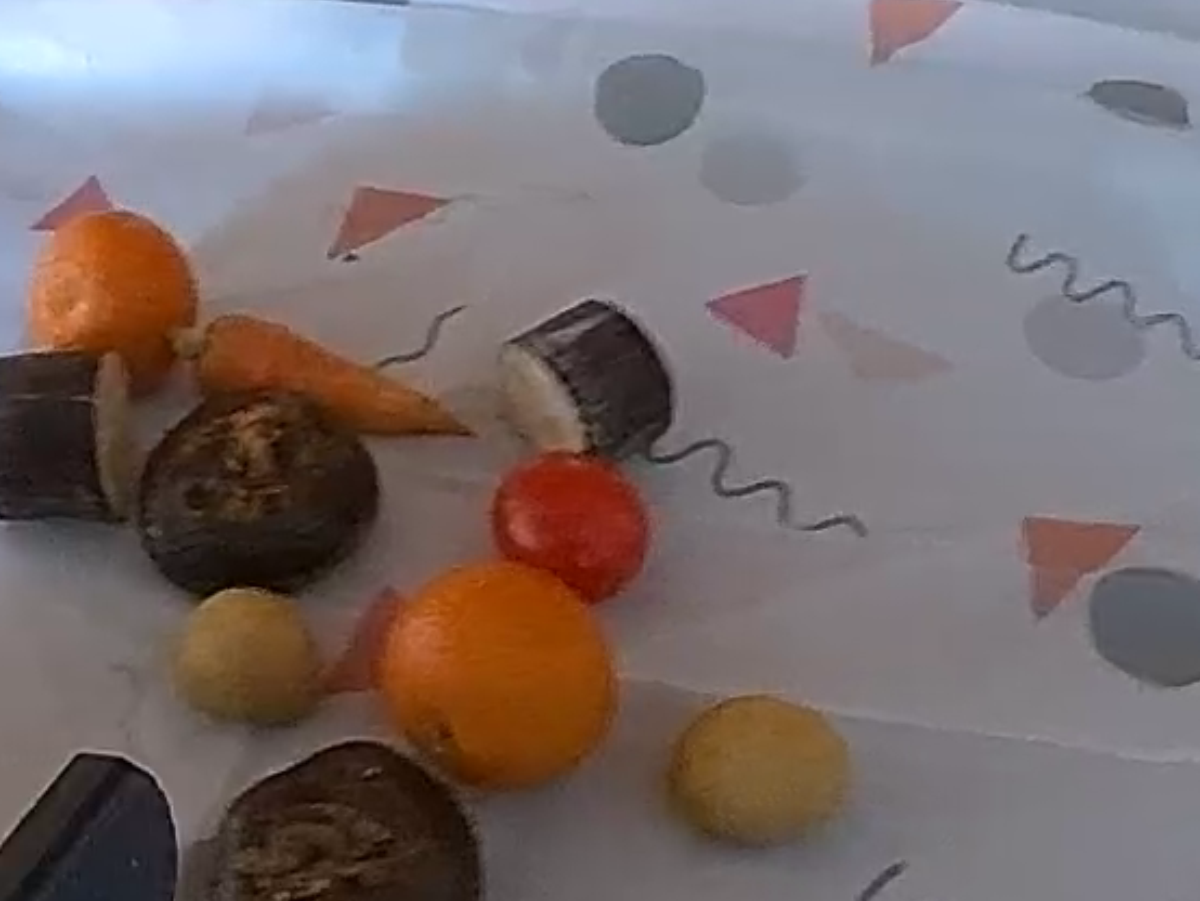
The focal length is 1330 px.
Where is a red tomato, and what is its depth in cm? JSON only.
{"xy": [570, 527], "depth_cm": 24.7}
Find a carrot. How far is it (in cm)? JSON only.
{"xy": [328, 375], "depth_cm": 27.6}
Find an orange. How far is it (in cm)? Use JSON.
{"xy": [111, 284], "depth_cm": 26.7}
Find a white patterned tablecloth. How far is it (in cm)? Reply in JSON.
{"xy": [1183, 375], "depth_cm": 31.4}
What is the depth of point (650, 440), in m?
0.278
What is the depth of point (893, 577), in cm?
26.6
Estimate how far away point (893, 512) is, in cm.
27.9
